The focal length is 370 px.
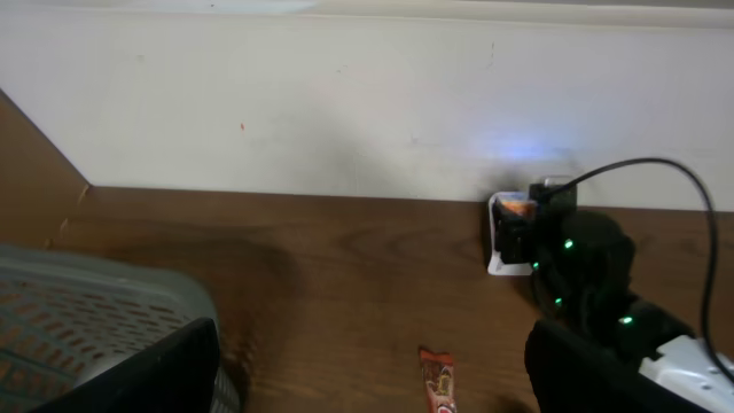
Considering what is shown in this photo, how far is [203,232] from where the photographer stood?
2.235 feet

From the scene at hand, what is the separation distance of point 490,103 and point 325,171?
0.993 ft

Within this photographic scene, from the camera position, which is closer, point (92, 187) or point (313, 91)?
point (313, 91)

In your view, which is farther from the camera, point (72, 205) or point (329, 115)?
point (72, 205)

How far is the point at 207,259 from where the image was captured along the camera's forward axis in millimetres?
647

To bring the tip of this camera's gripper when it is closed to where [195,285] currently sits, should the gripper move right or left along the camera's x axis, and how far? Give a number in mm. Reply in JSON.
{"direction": "left", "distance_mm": 151}

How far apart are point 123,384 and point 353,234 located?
2.023ft

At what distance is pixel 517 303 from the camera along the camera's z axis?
60.4 centimetres

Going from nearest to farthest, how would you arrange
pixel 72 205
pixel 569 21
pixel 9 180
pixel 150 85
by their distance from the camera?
pixel 569 21
pixel 150 85
pixel 9 180
pixel 72 205

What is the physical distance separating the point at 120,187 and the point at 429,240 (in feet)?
2.04

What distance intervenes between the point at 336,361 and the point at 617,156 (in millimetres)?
560

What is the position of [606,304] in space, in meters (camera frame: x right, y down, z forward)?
(0.257, 0.106, 0.402)

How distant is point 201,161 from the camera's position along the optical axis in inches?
26.37

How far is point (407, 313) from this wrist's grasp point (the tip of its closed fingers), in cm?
52.0

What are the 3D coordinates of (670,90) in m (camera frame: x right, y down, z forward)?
(0.412, -0.161, 0.505)

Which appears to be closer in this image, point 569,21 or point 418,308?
point 569,21

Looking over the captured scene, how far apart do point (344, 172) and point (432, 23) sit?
0.30 metres

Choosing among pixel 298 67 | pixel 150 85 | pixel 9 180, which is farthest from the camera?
pixel 9 180

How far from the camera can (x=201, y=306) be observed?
1.019ft

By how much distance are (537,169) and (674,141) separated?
0.20m

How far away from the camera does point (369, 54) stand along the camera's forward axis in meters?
0.48

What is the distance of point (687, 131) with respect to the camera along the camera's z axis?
564 mm

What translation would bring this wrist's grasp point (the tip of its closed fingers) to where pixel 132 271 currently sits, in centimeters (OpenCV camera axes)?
(-20.6, 2.2, 22.8)

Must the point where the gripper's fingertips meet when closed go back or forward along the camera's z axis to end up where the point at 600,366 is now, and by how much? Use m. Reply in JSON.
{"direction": "back", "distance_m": 0.028}

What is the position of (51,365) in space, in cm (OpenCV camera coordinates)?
(-41.8, 20.7, 48.4)

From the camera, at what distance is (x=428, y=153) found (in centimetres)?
62.7

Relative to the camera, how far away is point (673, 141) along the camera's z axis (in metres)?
0.58
